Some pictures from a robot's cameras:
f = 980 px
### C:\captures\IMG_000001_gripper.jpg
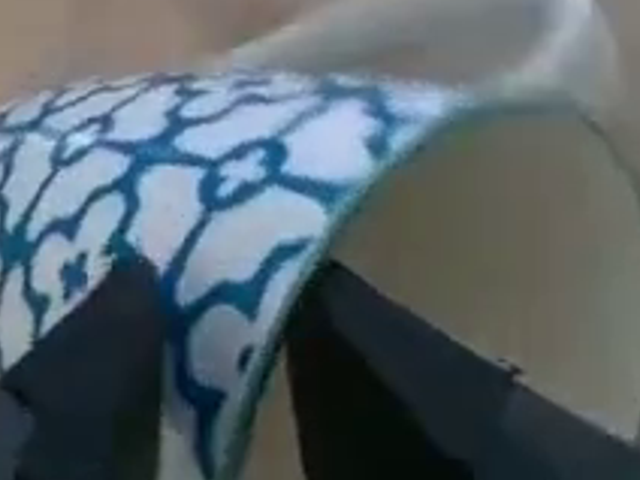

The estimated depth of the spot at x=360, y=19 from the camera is 6.9 inches.
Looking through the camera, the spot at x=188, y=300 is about 3.6 inches away.
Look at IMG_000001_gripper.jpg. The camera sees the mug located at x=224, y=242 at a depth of 3.7 inches.
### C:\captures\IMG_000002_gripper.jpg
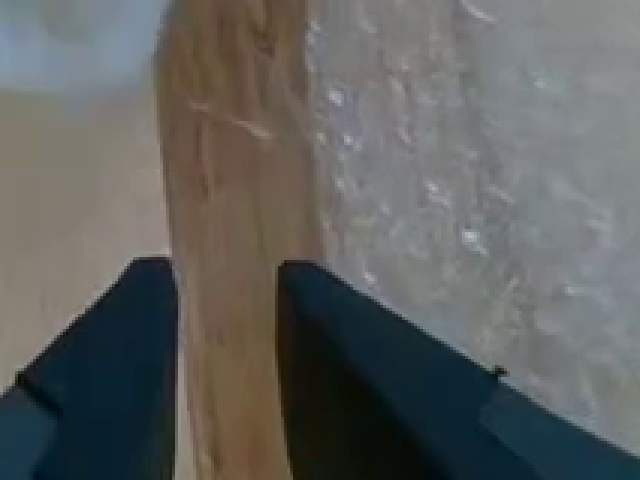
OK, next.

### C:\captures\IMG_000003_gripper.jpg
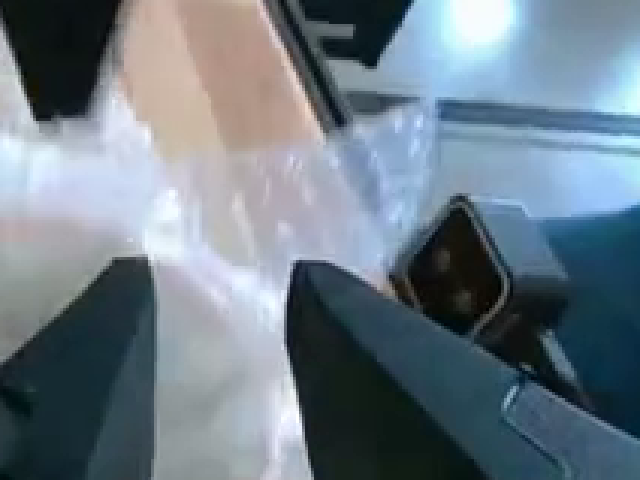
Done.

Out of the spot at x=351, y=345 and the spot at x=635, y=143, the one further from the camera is the spot at x=635, y=143.
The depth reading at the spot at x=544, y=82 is 83.6 inches.
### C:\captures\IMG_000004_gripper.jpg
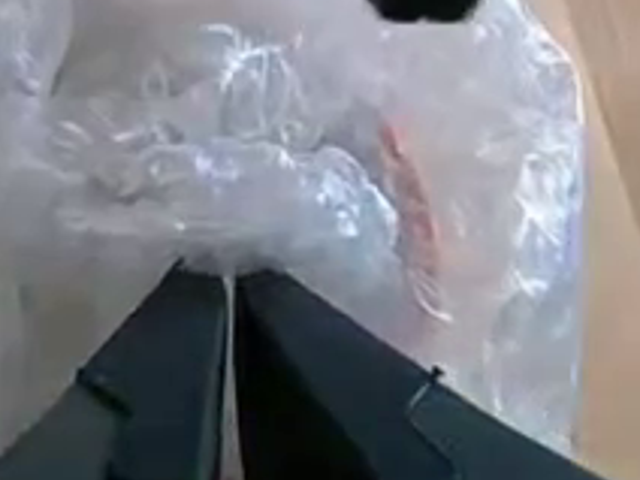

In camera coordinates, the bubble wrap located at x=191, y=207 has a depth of 4.5 inches.
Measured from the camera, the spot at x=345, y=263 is 4.6 inches away.
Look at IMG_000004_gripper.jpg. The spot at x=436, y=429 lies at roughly 2.8 inches from the camera.
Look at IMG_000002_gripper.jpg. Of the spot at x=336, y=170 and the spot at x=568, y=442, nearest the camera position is the spot at x=568, y=442.
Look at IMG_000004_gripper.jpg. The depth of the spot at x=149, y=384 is 2.9 inches.
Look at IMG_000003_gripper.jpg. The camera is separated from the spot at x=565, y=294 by 13.3 inches.
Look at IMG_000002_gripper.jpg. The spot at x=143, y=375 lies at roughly 3.0 inches from the camera.
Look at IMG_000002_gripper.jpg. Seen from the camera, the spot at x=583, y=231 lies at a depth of 7.2 inches.
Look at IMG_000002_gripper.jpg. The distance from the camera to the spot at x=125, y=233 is 7.2 inches.
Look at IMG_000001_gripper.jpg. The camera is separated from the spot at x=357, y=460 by 3.1 inches.
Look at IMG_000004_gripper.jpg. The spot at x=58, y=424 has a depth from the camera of 2.6 inches.
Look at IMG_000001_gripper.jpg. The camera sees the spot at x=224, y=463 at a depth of 3.5 inches.
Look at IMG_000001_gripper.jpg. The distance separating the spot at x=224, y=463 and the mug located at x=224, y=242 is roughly 0.8 inches.
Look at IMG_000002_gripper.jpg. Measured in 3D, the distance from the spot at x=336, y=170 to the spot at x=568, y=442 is 4.6 inches.
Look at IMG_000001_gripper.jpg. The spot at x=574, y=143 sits 5.1 inches from the camera.
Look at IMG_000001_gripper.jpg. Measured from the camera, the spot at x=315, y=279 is 3.9 inches away.
